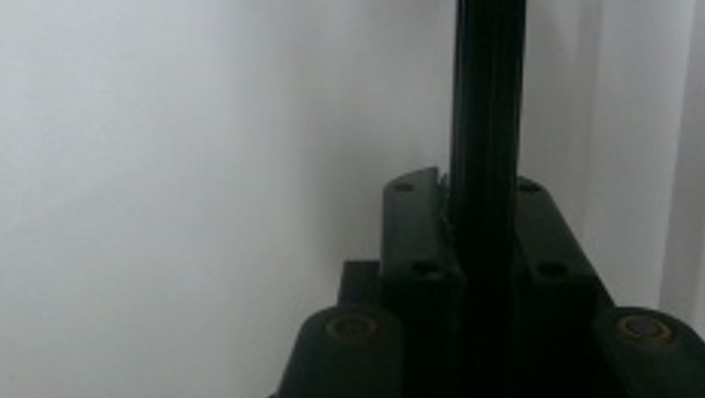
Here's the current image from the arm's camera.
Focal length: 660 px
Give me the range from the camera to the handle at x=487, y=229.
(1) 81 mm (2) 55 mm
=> 1
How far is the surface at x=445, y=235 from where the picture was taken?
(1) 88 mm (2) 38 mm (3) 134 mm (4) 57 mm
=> 1
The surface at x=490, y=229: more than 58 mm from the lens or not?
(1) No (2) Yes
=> 2
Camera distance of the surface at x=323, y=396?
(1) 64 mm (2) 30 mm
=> 1
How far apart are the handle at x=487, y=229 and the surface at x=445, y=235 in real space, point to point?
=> 8 mm
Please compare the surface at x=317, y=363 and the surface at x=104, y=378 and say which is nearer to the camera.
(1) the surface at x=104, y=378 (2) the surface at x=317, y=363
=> 2
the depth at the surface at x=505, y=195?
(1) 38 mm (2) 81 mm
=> 2
